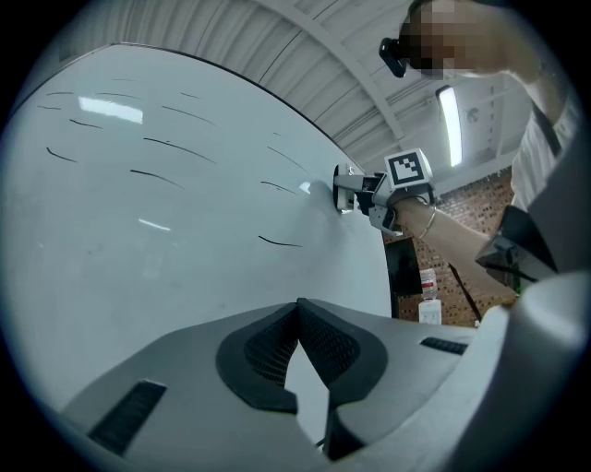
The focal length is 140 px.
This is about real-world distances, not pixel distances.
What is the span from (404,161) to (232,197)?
27.1cm

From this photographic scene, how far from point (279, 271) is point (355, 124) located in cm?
186.2

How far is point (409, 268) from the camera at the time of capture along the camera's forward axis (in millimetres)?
1382

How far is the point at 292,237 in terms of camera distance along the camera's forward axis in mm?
209

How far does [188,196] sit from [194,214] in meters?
0.022

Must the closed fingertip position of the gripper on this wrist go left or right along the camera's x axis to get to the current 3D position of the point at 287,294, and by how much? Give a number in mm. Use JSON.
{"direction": "left", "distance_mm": 20}

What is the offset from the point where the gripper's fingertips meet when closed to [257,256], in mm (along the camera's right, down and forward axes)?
(-56, -28, 53)

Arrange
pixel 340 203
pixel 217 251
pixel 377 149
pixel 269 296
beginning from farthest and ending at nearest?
pixel 377 149, pixel 340 203, pixel 269 296, pixel 217 251

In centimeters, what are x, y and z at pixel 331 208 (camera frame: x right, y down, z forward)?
(7.7, -6.1, 30.7)

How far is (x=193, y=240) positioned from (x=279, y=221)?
4.50 inches

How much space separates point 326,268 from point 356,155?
2.020m

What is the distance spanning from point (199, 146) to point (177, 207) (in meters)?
0.098

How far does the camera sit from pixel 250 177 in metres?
0.190

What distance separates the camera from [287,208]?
220 mm

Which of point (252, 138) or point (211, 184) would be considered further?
point (252, 138)

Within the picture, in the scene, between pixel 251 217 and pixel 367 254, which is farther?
pixel 367 254

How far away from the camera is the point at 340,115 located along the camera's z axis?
1.206 meters

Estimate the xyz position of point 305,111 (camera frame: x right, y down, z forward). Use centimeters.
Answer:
(8.7, -132.4, 118.3)

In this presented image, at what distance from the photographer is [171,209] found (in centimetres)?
11.3

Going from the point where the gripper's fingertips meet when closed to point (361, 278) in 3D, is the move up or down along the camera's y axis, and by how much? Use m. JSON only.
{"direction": "down", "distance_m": 0.052}

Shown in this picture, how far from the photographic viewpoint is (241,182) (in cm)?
17.8

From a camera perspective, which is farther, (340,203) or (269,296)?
(340,203)

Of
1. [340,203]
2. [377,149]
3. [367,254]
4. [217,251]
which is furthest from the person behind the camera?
[377,149]

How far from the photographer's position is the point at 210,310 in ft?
0.372

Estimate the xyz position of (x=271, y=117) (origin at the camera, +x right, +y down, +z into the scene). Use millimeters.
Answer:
(-60, -284, 272)

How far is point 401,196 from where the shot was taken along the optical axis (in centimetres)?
20.3

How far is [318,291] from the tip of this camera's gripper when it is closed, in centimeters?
10.9
